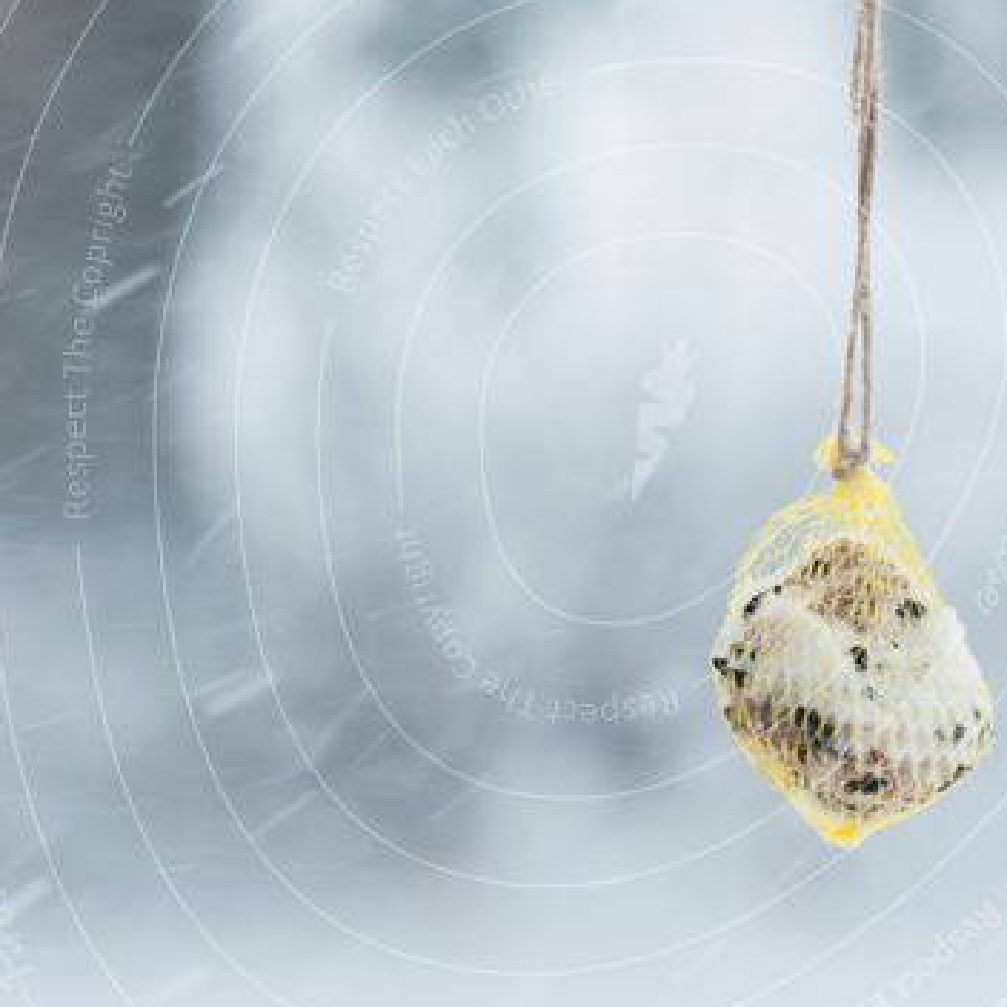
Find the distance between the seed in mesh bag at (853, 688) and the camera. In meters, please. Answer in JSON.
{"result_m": 0.9}
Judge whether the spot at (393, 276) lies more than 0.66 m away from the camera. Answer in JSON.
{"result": true}
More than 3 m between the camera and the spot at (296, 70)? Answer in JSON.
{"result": false}
